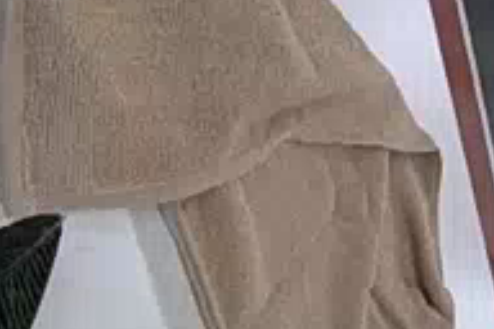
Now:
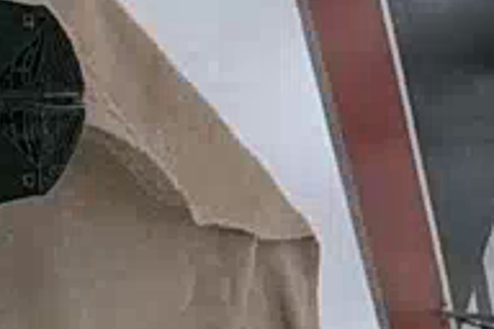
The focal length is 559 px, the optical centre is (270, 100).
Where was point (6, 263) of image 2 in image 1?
[184, 162]
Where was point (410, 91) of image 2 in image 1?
[472, 34]
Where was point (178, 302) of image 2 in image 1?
[322, 215]
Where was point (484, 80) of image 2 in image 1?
out of view
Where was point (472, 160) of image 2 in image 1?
out of view
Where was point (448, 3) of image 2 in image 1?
out of view
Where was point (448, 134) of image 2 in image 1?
out of view
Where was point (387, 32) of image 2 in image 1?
out of view
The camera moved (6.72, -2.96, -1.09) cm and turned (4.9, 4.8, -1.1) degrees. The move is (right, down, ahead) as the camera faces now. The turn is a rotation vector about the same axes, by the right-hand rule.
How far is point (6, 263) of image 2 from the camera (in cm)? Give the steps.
Same point in image 1: (184, 162)
Lens distortion: small
Corrected for the turn = (184, 162) rotated by (-4.9, -4.8, 1.1) degrees = (132, 210)
Disparity in x = 132 - 6 = 126 px
Pixels from centre = 132 - 270 = -138 px
Depth = (focal length × move right - pixels from centre × move ahead) / disparity = (559 × 6.72 - (-138) × (-1.09)) / 126 = (3756.48 - 150.42) / 126 = 3606.06 / 126 = 28.6 cm
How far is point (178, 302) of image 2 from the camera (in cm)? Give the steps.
Same point in image 1: (322, 215)
Lens distortion: small
Corrected for the turn = (322, 215) rotated by (-4.9, -4.8, 1.1) degrees = (273, 266)
Disparity in x = 273 - 178 = 95 px
Pixels from centre = 273 - 270 = 3 px
Depth = (focal length × move right - pixels from centre × move ahead) / disparity = (559 × 6.72 - 3 × (-1.09)) / 95 = (3756.48 - (-3.27)) / 95 = 3759.75 / 95 = 39.6 cm
